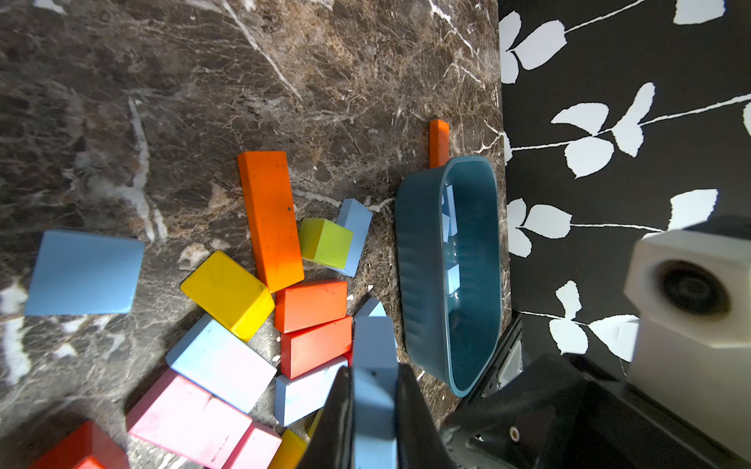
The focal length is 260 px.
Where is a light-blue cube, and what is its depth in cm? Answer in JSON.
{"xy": [356, 217], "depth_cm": 23.4}
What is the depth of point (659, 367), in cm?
10.7
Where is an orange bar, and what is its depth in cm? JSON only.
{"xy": [264, 174], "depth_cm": 17.3}
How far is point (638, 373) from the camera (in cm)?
11.6
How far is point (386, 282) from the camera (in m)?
0.291
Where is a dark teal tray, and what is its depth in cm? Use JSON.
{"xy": [434, 331], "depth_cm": 26.9}
